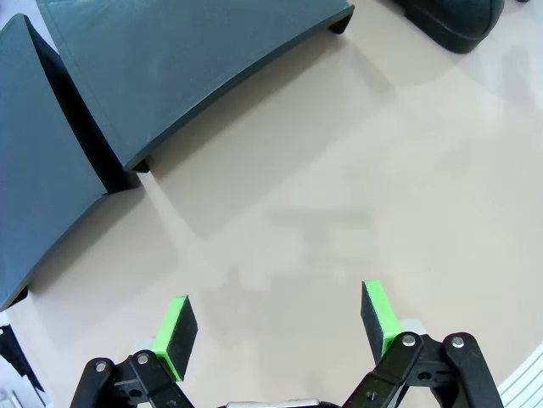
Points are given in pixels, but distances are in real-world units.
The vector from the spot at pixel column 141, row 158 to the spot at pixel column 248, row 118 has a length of ten centimetres.
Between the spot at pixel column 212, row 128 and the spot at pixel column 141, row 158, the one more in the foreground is the spot at pixel column 141, row 158.
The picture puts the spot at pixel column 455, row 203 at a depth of twenty-three centimetres.
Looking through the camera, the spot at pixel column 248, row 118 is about twenty-six centimetres away.
